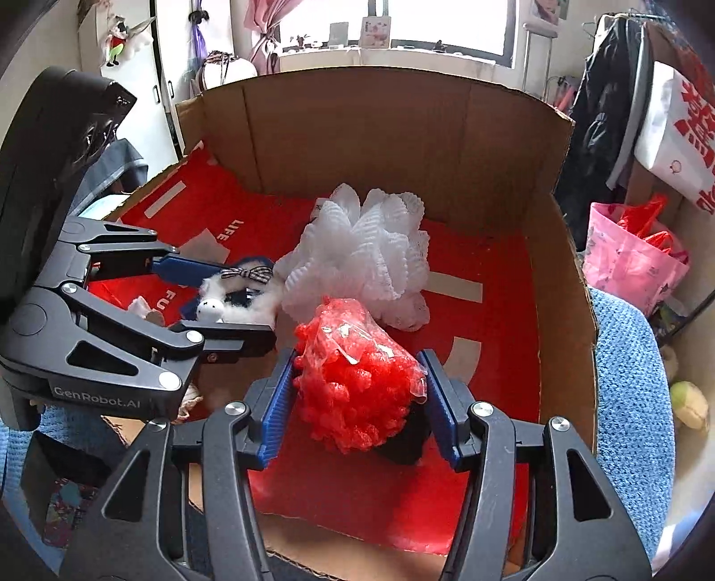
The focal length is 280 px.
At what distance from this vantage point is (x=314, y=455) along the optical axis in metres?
0.122

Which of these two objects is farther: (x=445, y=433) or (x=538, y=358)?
(x=538, y=358)

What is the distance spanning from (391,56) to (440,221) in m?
1.576

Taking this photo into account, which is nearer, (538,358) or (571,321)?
(571,321)

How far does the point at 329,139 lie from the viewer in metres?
0.227

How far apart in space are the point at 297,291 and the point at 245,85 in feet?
0.731

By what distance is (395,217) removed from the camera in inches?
5.65

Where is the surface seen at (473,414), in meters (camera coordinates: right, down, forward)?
(0.036, 0.039, 0.071)

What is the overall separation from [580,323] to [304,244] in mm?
149

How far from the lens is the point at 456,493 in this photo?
101 mm

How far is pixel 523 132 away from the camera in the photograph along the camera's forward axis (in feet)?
0.517

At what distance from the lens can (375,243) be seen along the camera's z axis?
13.5 cm

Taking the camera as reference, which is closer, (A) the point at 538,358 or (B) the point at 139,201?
(A) the point at 538,358

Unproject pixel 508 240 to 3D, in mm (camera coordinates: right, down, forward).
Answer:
(141, -41, 224)

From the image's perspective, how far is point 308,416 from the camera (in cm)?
9.6

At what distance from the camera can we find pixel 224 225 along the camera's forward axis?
26.3cm

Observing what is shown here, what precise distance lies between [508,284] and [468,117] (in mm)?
135

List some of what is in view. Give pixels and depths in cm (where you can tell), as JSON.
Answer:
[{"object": "cardboard box", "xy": [558, 286], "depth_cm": 12.5}, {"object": "red liner", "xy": [492, 267], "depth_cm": 21.3}, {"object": "red foam net", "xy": [358, 379]}]
